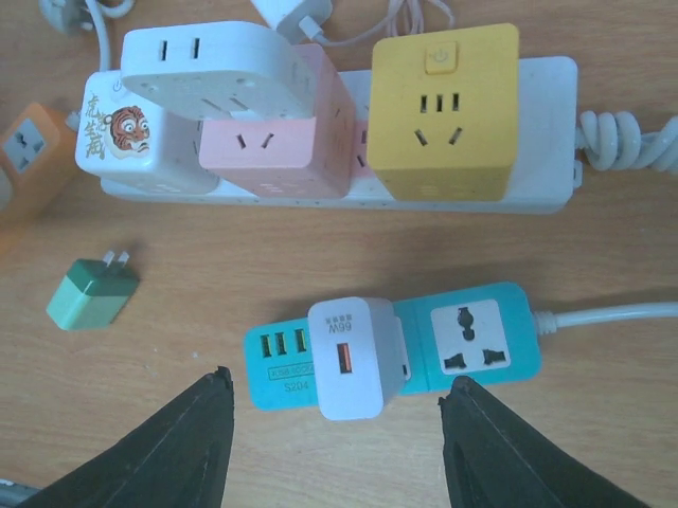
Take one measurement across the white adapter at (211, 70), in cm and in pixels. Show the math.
Physical size ≈ 6.8 cm
Edges: (121, 70), (310, 70)
Apparent size = 310 − 121 = 189 px
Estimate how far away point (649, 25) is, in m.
0.227
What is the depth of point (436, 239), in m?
0.249
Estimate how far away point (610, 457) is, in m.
0.210
